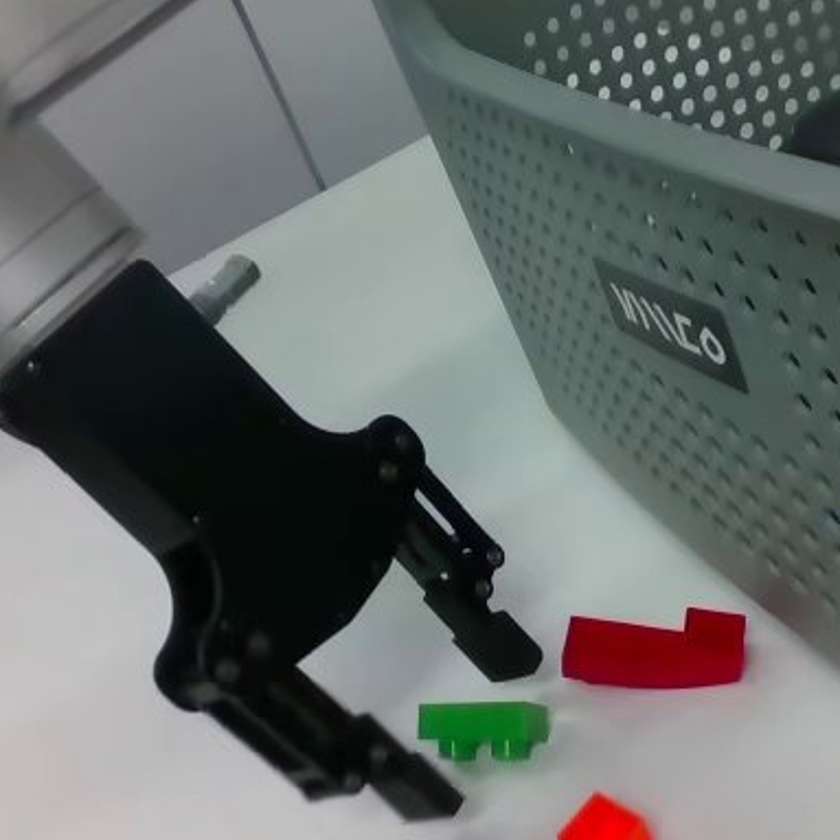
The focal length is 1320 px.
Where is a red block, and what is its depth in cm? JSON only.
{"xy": [606, 652], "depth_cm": 35.4}
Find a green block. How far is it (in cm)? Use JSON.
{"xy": [514, 727], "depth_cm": 34.2}
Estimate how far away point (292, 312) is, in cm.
61.2
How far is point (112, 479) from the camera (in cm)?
26.6
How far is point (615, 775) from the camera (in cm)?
33.6
